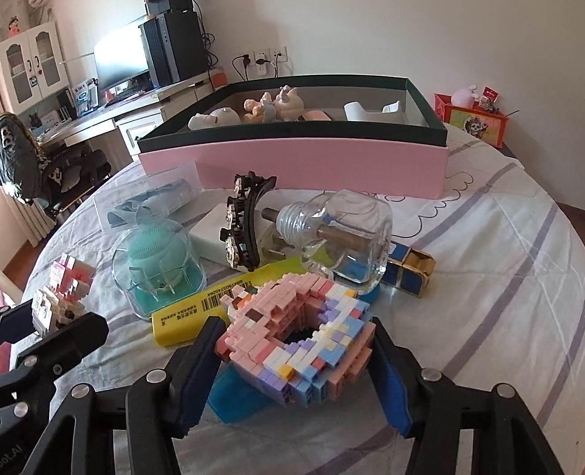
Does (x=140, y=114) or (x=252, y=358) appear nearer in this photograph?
(x=252, y=358)

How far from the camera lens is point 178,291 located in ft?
0.482

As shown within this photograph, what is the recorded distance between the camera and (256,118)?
0.303m

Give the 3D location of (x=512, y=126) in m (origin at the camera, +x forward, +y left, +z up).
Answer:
(1.017, -1.153, 0.611)

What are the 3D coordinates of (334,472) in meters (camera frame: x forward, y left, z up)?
(0.076, -0.016, -0.090)

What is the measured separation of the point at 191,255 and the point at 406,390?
0.134 metres

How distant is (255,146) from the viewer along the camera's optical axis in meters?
0.209

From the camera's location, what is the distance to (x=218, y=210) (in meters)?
0.185

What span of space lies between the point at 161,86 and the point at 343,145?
1.268 metres

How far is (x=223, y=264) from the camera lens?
0.558ft

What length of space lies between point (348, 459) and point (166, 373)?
0.250 feet

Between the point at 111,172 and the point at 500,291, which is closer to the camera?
the point at 500,291

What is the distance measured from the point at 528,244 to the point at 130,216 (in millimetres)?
288

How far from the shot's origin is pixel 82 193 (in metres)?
1.365

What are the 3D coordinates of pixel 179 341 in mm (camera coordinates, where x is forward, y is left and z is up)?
(129, 59, -54)

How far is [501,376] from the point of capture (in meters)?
0.090

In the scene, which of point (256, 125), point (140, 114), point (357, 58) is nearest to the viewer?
point (256, 125)

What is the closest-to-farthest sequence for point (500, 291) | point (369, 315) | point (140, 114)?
point (369, 315), point (500, 291), point (140, 114)

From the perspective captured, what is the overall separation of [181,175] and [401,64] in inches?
50.62

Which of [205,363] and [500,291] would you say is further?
[500,291]

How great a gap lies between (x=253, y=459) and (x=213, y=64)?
161.7cm

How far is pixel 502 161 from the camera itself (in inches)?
9.30

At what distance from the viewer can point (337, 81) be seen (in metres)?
0.356
